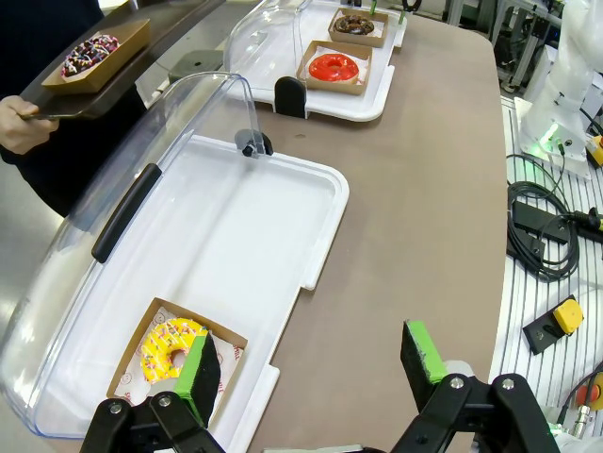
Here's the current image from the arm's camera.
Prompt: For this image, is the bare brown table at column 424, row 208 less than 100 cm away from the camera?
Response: Yes.

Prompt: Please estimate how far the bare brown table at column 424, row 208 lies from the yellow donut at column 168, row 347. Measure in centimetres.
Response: 38.8

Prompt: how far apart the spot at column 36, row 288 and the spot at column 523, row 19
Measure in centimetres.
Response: 272.8

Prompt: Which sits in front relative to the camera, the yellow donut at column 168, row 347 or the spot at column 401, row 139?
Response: yellow donut at column 168, row 347

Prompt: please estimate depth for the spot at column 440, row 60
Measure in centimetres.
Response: 66.5

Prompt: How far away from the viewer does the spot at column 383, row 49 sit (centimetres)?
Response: 66.1

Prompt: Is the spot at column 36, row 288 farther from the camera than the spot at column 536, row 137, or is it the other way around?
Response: spot at column 536, row 137

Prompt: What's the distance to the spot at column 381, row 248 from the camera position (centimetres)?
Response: 44.5

